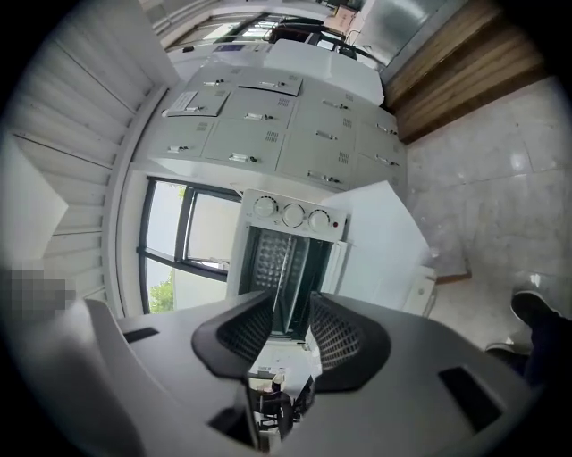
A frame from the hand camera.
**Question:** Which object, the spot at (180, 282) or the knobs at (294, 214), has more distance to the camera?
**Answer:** The spot at (180, 282).

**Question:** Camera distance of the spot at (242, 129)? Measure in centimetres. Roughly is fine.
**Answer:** 67 centimetres.

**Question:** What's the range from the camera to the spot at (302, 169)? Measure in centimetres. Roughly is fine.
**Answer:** 72 centimetres.

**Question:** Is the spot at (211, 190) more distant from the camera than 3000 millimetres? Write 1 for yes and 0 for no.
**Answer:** 0

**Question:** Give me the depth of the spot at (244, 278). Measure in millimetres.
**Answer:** 315 millimetres.

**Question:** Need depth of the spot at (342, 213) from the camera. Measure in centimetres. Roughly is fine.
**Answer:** 32 centimetres.

